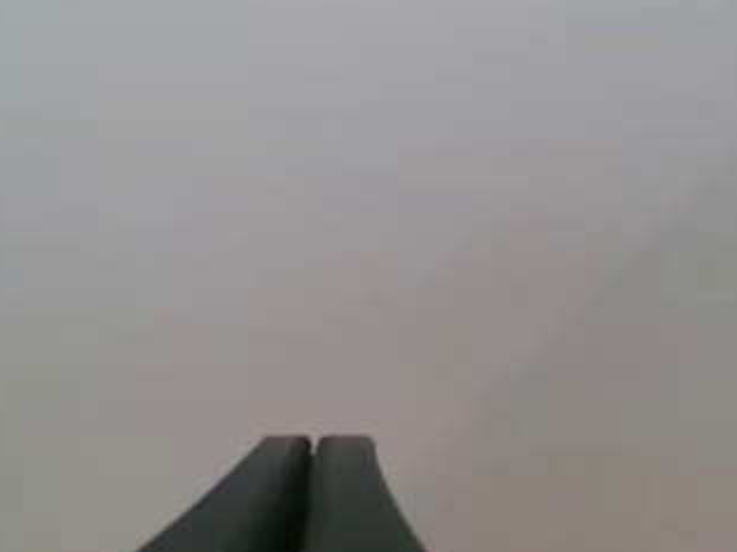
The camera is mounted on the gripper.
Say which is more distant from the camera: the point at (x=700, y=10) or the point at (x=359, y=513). The point at (x=700, y=10)
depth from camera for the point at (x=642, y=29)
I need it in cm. 54.5 centimeters
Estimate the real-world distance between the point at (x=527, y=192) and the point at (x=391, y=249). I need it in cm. 9.3 centimeters
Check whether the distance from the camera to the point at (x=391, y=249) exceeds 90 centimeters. No
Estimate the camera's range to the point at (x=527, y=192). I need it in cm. 56.9 centimeters
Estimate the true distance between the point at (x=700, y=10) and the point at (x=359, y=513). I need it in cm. 52.9 centimeters
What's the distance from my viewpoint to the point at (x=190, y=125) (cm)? 53.1 centimeters
